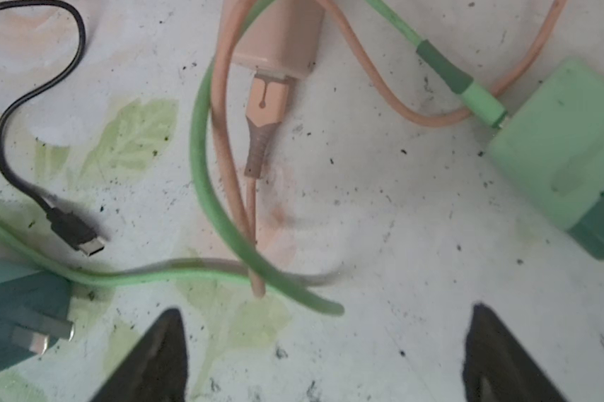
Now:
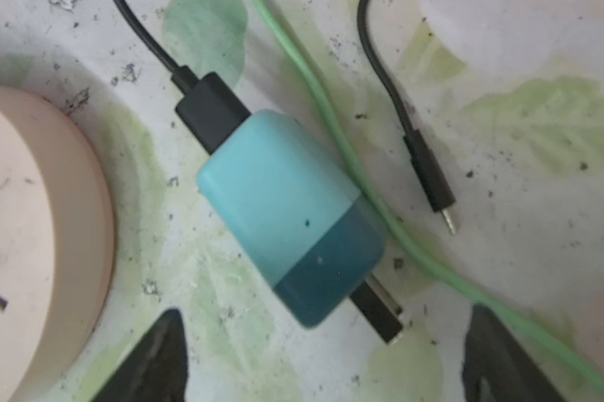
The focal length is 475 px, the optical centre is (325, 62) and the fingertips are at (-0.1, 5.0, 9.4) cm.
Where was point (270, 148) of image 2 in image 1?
out of view
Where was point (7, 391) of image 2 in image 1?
out of view
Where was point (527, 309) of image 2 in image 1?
[168, 262]
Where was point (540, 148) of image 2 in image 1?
[128, 161]
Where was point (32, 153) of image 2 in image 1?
out of view
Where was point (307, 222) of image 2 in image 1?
out of view
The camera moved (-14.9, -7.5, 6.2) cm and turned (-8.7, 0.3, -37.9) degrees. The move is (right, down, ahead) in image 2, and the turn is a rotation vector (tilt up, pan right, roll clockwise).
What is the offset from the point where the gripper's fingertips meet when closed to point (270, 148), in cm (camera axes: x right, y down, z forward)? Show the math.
In image 1: out of view, so can't triangulate
Depth by eye ≈ 11.5 cm
Right of the camera ≈ -1.3 cm
Down from the camera ≈ 1.9 cm
Offset = (right, down, depth) - fingertips = (-1.3, 1.9, 11.5) - (-0.1, 5.0, 9.4) = (-1.2, -3.1, 2.1) cm
Between the fingers? no
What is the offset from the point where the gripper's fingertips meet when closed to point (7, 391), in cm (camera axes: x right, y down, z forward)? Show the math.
In image 1: out of view, so can't triangulate
Depth by eye ≈ 12.5 cm
Right of the camera ≈ -8.4 cm
Down from the camera ≈ 8.1 cm
Offset = (right, down, depth) - fingertips = (-8.4, 8.1, 12.5) - (-0.1, 5.0, 9.4) = (-8.3, 3.1, 3.1) cm
Between the fingers? no
